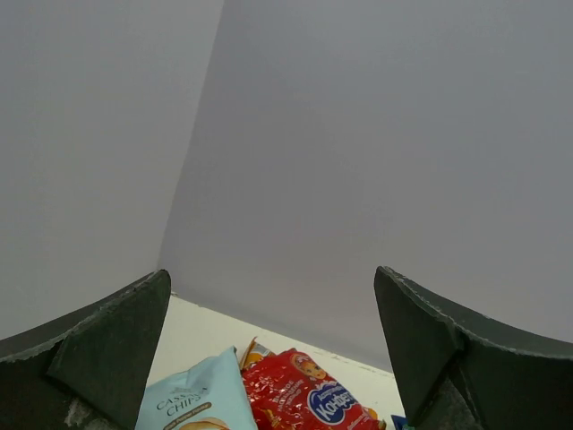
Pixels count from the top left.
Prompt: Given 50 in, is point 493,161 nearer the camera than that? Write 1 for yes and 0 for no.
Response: 1

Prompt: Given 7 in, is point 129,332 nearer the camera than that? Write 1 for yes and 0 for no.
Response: 1

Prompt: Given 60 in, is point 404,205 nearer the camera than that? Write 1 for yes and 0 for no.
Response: 1

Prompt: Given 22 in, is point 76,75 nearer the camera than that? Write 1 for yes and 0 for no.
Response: 1

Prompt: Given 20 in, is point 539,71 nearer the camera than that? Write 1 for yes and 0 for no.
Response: 0

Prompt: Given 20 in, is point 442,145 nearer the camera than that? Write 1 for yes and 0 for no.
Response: 0

